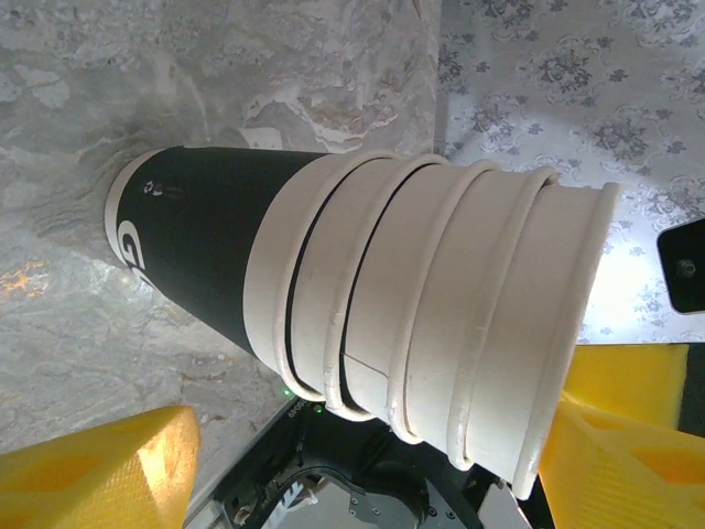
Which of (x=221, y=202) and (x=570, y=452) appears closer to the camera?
(x=570, y=452)

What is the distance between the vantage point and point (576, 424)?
77mm

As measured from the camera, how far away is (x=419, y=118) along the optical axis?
15.57 inches

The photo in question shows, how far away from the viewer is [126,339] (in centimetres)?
20.4

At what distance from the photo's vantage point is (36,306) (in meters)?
0.166

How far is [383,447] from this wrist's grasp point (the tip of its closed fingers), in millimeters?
252

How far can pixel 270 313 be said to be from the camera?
0.370 feet

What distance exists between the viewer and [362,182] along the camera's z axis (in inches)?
4.49

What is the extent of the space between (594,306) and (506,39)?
0.319 meters

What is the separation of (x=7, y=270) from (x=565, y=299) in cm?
18.1

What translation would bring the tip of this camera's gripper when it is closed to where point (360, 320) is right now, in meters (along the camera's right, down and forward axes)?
(-0.001, -0.022, 0.010)

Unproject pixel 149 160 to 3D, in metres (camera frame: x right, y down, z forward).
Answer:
(-0.083, -0.042, 0.172)

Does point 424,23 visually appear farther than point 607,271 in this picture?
No

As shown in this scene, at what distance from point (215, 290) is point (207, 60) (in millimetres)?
127

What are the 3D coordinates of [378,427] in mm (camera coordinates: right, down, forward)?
(16, 129, 343)

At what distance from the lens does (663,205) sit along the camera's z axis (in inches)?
16.70

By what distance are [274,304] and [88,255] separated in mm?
113

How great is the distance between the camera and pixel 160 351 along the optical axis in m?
0.223

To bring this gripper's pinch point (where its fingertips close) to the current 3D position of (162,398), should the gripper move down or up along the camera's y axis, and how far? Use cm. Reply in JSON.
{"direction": "down", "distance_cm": 3.7}

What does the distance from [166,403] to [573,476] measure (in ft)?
0.721

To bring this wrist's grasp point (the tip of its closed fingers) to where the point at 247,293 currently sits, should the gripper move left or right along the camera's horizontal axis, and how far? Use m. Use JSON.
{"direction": "left", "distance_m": 0.031}

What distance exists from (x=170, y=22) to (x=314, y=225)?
130 millimetres

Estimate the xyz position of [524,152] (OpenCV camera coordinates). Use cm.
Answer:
(18.6, -12.5, 47.8)

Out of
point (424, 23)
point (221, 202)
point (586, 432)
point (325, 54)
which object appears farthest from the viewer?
point (424, 23)

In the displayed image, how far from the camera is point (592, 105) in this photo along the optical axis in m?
0.419

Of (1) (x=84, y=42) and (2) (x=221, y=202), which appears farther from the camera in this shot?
(1) (x=84, y=42)

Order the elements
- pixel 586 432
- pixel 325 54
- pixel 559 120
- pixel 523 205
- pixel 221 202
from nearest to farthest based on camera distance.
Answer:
pixel 586 432
pixel 523 205
pixel 221 202
pixel 325 54
pixel 559 120
